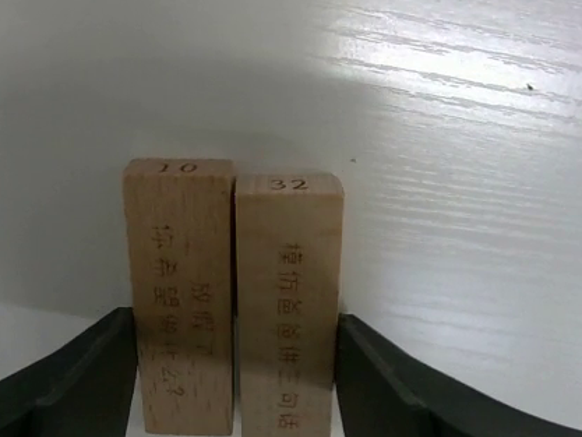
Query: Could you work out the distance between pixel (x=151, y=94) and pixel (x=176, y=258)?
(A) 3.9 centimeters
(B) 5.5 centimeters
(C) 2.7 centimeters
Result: A
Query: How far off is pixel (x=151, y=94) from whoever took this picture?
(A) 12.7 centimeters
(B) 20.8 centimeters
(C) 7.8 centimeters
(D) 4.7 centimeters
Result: A
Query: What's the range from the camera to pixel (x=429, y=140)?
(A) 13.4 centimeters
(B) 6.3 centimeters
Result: A
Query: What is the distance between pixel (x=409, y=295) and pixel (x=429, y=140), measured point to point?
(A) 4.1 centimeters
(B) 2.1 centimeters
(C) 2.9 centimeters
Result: A
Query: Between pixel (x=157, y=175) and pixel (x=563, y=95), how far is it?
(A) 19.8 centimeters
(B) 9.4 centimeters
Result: B
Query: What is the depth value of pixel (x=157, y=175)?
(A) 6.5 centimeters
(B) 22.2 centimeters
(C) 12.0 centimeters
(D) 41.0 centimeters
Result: C
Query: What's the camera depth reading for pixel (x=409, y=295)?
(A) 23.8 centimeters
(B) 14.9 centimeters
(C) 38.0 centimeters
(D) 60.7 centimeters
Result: B
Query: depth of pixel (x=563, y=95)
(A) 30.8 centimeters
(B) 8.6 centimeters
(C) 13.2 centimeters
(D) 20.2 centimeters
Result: C
